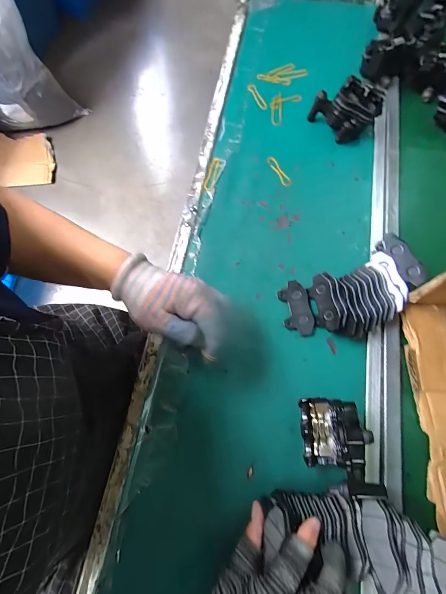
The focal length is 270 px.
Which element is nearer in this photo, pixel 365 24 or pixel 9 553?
pixel 9 553

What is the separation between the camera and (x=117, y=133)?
4.841 ft

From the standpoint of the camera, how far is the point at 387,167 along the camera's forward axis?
17.37 inches

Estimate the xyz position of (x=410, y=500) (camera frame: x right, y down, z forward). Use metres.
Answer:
(0.211, 0.229, 0.309)

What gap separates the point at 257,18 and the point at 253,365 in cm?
69.1

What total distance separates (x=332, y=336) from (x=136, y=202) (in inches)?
47.83

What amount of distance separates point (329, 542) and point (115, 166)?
5.180 ft

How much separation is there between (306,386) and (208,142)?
40.4 cm

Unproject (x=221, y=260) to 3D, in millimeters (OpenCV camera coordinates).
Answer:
(-1, -52, 393)

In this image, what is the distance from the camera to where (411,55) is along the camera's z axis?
1.602 feet

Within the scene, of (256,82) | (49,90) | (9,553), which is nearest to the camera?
(9,553)

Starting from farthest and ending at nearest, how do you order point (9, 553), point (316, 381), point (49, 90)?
1. point (49, 90)
2. point (316, 381)
3. point (9, 553)

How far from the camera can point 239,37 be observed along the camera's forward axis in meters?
0.537

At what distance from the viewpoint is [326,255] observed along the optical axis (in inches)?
15.75

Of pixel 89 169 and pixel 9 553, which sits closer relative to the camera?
pixel 9 553

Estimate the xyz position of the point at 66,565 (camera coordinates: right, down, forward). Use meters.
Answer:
(-0.188, 0.322, 0.330)

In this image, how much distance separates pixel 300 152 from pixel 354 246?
0.190 meters

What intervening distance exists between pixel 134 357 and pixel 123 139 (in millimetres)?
1483

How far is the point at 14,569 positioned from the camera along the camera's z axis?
0.171 metres

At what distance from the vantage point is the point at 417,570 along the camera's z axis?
0.258 meters

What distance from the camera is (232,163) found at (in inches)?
17.72

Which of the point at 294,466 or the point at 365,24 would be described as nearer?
the point at 294,466

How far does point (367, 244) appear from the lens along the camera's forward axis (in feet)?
1.329
